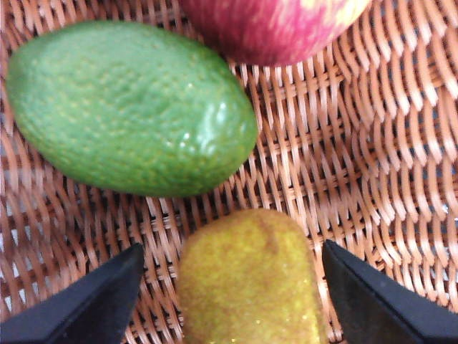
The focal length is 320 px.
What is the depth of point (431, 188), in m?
0.12
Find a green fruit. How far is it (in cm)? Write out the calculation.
Location: (132, 107)
Opposite edges: (6, 85), (258, 130)
Size in the image = √((258 − 6)² + (130 − 85)²) = 256 px
Real size ≈ 8.2 cm
Distance = focal length × real size / size in the image = 320 × 8.2 / 256 = 10.2 cm
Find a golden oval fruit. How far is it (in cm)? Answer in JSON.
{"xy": [247, 279], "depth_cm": 10.3}
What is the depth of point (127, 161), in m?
0.10
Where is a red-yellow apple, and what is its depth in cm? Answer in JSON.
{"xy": [272, 25], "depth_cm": 9.5}
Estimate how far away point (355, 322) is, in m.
0.10
